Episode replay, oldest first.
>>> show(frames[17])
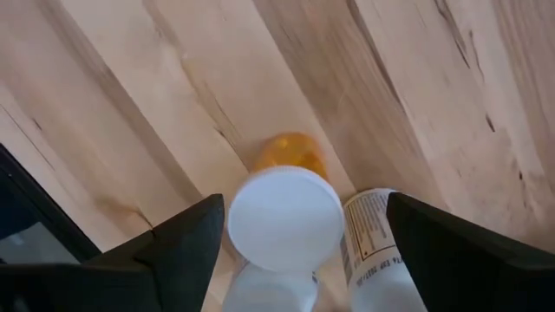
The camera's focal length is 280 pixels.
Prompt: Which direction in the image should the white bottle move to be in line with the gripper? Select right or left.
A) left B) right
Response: A

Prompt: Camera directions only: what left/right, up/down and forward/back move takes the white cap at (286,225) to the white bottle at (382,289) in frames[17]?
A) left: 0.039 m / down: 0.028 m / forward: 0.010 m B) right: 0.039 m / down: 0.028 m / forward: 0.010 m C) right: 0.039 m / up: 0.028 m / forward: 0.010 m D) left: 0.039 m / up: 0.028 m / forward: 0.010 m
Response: B

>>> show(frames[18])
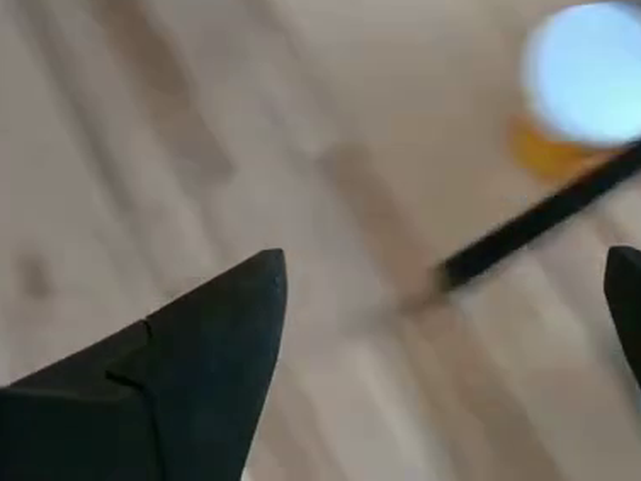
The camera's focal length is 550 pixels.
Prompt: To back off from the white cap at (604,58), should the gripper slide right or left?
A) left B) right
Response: A

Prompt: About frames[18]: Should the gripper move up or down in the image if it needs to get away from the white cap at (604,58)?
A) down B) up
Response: A

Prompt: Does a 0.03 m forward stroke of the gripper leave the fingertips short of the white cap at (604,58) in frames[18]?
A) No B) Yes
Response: B

